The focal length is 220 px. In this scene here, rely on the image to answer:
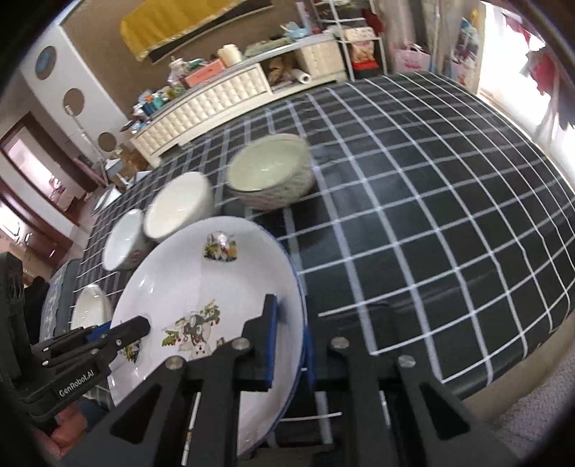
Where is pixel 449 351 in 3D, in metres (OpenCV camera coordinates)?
(0.143, 0.096, 0.140)

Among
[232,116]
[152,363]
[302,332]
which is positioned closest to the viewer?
[302,332]

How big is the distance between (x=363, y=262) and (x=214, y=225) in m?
0.145

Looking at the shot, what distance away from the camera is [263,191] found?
225 mm

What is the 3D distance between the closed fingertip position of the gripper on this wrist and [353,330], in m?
0.089

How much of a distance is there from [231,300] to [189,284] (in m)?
0.050

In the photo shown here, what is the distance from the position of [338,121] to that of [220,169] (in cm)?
23.2

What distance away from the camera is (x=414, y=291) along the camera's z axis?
179 millimetres

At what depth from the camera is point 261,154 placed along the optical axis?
28.4 centimetres

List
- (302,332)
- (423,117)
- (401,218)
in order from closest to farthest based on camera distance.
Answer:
(302,332) → (401,218) → (423,117)

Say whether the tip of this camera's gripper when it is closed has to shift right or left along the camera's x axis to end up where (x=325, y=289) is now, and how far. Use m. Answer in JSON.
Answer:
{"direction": "right", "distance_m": 0.034}

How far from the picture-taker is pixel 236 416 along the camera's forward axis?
50 mm

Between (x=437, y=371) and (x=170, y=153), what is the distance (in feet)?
6.698

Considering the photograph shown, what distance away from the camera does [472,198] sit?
196mm

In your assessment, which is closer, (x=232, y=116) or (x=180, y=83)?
(x=180, y=83)

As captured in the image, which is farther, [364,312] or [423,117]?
[423,117]

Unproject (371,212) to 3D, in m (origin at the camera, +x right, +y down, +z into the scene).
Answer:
(0.093, -0.036, 0.235)

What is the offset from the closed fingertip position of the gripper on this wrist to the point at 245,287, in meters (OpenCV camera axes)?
(-0.032, -0.005, 0.026)

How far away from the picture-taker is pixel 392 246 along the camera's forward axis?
209 millimetres

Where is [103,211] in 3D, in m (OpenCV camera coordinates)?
(-0.638, -0.111, 0.552)

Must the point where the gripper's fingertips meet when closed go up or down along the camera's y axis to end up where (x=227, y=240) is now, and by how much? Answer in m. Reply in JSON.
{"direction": "up", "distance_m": 0.039}

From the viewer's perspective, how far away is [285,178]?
221 mm

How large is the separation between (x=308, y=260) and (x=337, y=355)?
0.162m

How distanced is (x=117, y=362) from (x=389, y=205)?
320mm

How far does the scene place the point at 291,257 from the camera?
0.790 ft

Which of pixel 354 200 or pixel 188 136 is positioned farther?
pixel 188 136

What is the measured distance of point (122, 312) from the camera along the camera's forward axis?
156mm
